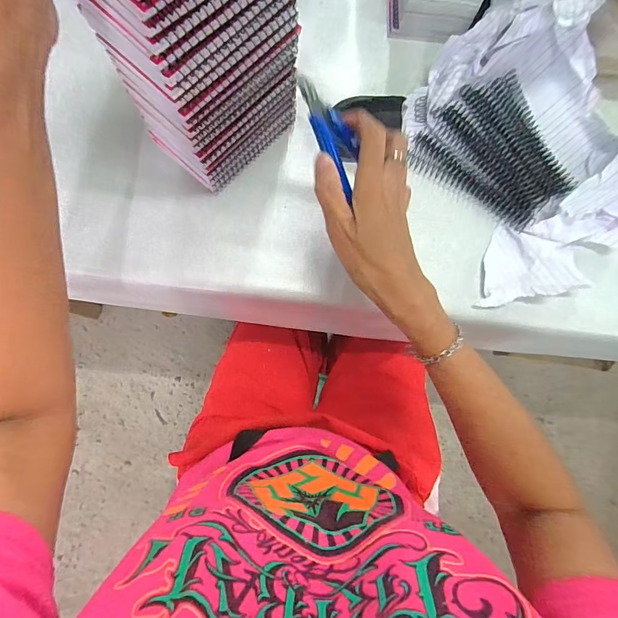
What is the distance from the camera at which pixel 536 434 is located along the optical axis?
0.306m

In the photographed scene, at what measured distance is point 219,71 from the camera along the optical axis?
28.4 cm

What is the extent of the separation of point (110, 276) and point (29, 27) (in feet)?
0.828

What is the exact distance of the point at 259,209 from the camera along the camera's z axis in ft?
1.337

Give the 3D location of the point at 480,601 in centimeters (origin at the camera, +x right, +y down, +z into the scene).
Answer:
(9.8, 16.7, 22.0)

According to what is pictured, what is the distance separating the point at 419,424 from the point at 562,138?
1.321ft

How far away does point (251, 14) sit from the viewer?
269 mm

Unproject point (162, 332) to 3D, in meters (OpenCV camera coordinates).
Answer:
(-0.432, 0.071, 1.130)

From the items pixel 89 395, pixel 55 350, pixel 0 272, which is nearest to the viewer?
pixel 0 272

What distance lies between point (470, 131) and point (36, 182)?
41.8 centimetres

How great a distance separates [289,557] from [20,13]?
0.313 meters

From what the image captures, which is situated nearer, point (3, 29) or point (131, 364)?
point (3, 29)

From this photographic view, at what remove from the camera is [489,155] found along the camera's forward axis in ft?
1.405

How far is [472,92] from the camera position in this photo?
0.434 m

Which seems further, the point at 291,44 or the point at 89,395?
the point at 89,395

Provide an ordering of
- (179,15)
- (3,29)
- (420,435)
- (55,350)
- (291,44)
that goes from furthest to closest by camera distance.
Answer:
(420,435) > (291,44) > (55,350) > (179,15) > (3,29)

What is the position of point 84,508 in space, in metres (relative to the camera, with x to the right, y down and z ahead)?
(-0.600, 0.534, 1.026)

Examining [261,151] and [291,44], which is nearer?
[291,44]

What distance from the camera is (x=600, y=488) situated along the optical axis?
3.793 ft

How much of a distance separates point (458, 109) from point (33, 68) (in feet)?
1.333

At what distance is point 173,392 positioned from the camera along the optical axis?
1.121m

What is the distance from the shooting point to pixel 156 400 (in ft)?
3.660

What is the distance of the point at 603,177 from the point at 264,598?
49.2 centimetres
